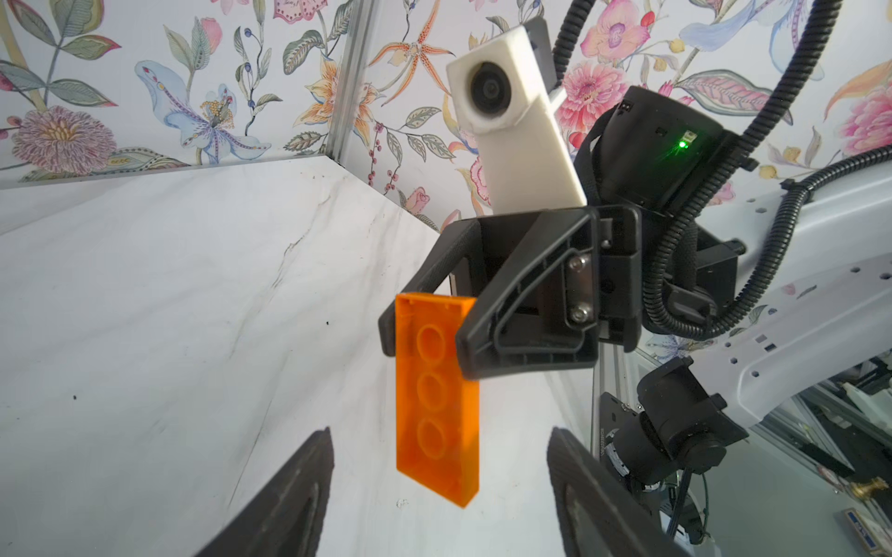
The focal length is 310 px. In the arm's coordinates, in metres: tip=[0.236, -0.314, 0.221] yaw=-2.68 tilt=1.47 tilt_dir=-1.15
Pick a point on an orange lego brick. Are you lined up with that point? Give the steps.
Orange lego brick: pixel (438, 401)
Spot straight below the gripper: (439, 451)
Offset right in the picture ~ -0.004 m
Offset up in the picture ~ 0.011 m
Picture right, in the arm's axes = (cos(yaw), sin(yaw)) = (cos(-2.68), sin(-2.68)) = (-0.895, -0.445)
Picture up, in the arm's axes = (-sin(yaw), cos(yaw)) = (0.445, -0.895)
Move = offset right * picture right + offset up * picture up = -0.004 * (-0.895, -0.445) + 0.011 * (0.445, -0.895) = (0.008, -0.008) m
Goal = tip + move = (0.236, -0.314) + (0.008, -0.008) = (0.244, -0.322) m
Distance to move = sqrt(0.008**2 + (-0.008)**2) = 0.011 m
Lined up (within 0.02 m)? 0.011 < 0.02, so yes
